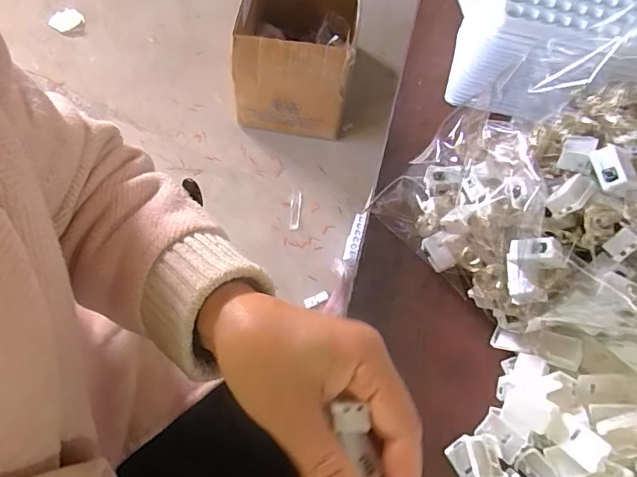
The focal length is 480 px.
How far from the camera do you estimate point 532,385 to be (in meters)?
0.315

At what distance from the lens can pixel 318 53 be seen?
1.003m

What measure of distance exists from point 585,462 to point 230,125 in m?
1.136

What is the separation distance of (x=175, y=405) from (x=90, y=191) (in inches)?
8.39

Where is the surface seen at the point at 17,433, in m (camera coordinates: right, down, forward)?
(-0.144, 0.092, 0.224)

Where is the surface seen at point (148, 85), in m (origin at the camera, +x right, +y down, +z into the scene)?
(-0.487, -0.441, 1.307)

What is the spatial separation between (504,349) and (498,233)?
0.085 meters

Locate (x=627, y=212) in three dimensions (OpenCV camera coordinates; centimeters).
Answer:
(16.9, -1.5, 27.3)

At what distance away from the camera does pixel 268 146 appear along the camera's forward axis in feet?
4.106

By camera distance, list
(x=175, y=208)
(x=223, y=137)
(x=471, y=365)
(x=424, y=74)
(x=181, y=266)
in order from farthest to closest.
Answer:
(x=223, y=137), (x=424, y=74), (x=471, y=365), (x=175, y=208), (x=181, y=266)

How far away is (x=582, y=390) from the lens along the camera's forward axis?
0.320m

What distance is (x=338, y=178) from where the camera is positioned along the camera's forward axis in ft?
3.979

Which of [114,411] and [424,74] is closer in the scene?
[114,411]

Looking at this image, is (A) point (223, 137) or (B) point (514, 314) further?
(A) point (223, 137)

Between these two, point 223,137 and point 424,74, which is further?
point 223,137

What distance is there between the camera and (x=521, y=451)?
1.057ft

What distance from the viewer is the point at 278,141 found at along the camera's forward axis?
125.6 centimetres

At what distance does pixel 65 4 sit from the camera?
1355mm

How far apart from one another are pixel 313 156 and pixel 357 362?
1.045 metres

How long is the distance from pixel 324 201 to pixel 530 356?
0.886 meters

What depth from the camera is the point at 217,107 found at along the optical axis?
4.180 feet

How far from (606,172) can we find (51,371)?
1.062 ft

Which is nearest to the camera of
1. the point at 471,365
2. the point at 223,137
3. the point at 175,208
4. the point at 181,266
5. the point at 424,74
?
the point at 181,266
